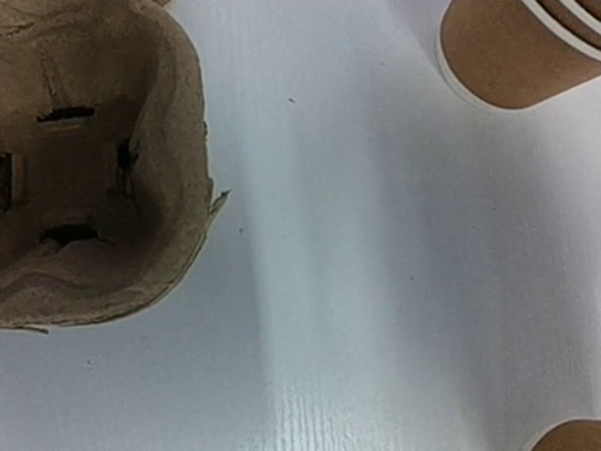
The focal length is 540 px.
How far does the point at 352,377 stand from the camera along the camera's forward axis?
0.223 metres

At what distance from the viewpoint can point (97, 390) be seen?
0.671 feet

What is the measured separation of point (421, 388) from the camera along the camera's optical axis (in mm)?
227

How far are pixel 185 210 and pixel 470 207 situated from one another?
15.1 cm

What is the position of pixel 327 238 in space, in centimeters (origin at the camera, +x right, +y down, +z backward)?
(1.2, 0.6, -23.3)

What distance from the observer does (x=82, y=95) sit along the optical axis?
181 mm

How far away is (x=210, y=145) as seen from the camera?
23.2 cm

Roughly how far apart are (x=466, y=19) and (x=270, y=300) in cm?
15.0

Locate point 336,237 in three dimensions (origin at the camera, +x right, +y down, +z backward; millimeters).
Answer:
(16, 5, -233)

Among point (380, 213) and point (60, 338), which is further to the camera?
point (380, 213)

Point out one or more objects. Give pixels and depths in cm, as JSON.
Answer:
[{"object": "pulp tray", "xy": [46, 166], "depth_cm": 18.3}]

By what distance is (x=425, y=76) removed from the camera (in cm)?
25.6

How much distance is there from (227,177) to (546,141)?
6.55 inches

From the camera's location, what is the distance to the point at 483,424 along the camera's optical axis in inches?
9.01

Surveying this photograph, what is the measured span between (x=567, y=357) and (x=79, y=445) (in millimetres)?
233

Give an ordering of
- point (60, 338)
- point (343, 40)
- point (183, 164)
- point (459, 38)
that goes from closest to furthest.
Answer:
point (183, 164)
point (60, 338)
point (459, 38)
point (343, 40)

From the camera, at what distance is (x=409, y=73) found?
25.5 cm

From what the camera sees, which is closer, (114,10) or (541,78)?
(114,10)
